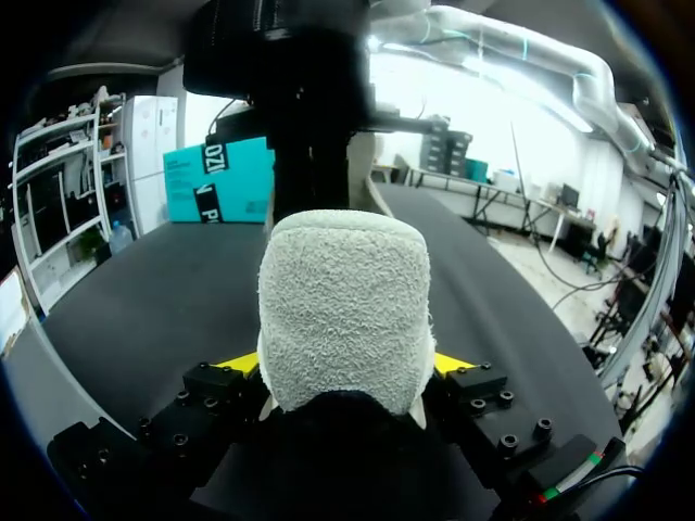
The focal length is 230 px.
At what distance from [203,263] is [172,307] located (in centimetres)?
9.3

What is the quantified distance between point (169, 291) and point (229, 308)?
0.293 feet

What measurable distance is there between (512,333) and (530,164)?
152.50 inches

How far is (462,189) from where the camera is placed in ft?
9.672

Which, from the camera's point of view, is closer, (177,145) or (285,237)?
(285,237)

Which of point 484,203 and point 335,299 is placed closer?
point 335,299

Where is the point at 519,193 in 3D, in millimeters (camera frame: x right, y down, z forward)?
(2499, -1046, 2516)

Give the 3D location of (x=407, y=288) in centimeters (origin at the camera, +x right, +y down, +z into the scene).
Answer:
(1.8, 0.7, 6.6)

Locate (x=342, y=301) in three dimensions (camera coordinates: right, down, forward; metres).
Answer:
(-0.001, 0.010, 0.064)

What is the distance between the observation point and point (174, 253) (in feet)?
0.897

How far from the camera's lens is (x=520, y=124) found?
7.228 feet

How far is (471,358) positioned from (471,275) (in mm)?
151

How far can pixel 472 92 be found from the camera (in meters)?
2.152

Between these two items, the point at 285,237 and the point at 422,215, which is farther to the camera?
the point at 422,215

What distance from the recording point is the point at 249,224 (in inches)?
15.18

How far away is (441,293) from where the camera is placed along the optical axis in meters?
0.232

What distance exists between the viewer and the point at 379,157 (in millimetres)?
2773

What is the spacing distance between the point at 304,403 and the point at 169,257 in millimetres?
317

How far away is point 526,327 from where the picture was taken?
18.3 cm

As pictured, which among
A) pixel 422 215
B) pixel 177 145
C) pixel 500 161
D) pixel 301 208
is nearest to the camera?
pixel 301 208

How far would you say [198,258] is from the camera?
10.37 inches

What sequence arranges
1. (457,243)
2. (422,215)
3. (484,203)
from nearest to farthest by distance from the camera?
1. (457,243)
2. (422,215)
3. (484,203)

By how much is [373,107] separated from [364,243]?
0.293 ft
